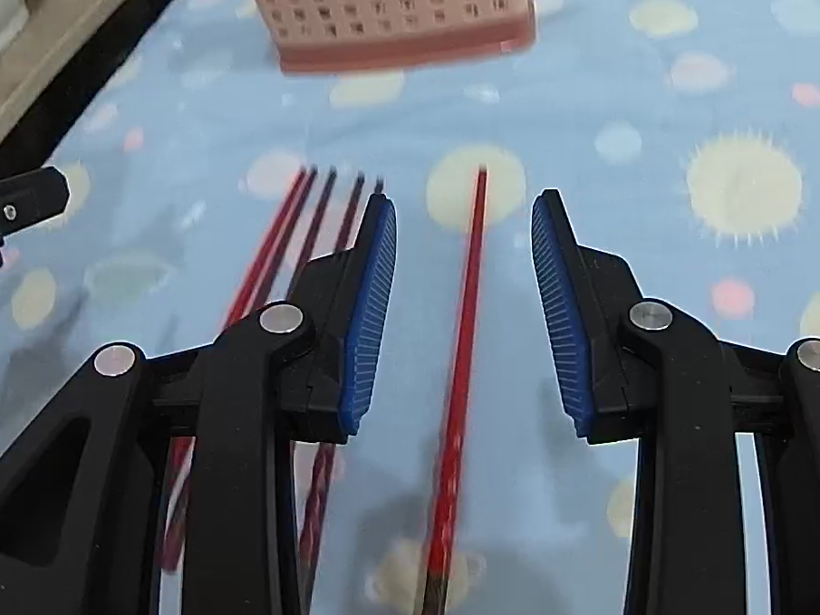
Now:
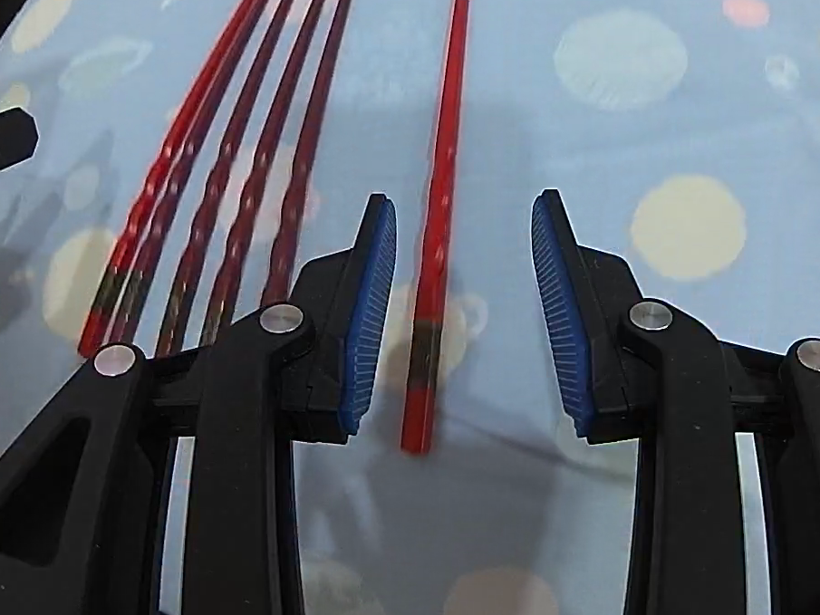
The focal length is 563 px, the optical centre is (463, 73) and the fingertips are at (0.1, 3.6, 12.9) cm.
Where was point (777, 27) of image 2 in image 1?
[761, 313]
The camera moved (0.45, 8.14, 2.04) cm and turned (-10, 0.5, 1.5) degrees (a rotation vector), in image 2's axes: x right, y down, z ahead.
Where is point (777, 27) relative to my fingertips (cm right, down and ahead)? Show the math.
Match in image 1: (761, 313)
Lens distortion: too large to triangulate
Depth ~ 19.4 cm
Right of the camera ~ 12.2 cm
Down from the camera ~ -1.8 cm
From the fingertips = (right, down, depth) - fingertips = (12.2, -1.8, 19.4) - (0.1, 3.6, 12.9) = (12.1, -5.4, 6.5) cm
If I closed now, would that point be between the fingertips? no
